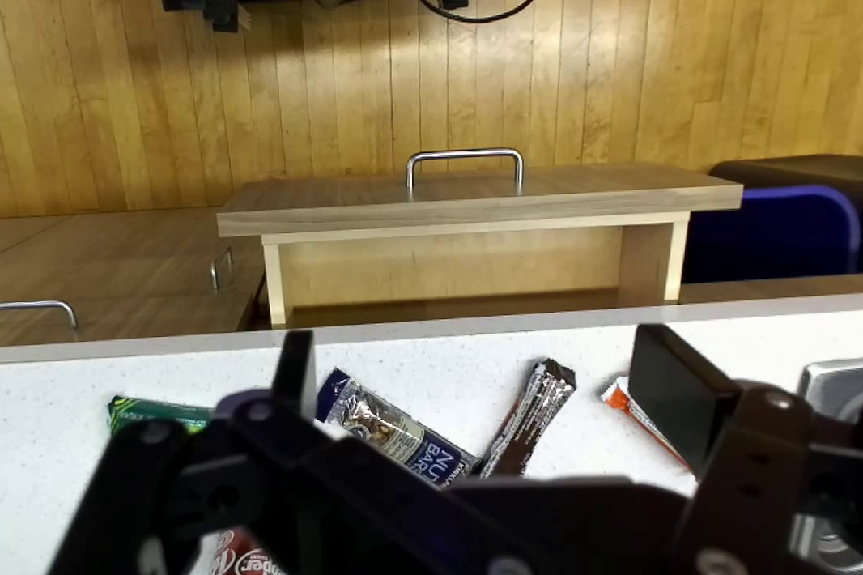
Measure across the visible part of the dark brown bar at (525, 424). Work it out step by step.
Physical span ≈ 3.0 cm
Edges: (508, 414), (542, 435)
Apparent span = √((542 − 508)² + (435 − 414)²) = 40 px
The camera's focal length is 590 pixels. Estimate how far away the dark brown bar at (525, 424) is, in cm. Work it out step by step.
Distance = focal length × physical span ÷ apparent span = 590 × 3.0 ÷ 40 = 44.2 cm
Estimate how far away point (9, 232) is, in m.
1.050
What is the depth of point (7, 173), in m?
1.241
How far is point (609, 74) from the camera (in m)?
1.227
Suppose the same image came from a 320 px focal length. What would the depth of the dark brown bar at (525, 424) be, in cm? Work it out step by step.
Distance = focal length × physical span ÷ apparent span = 320 × 3.0 ÷ 40 = 24.0 cm
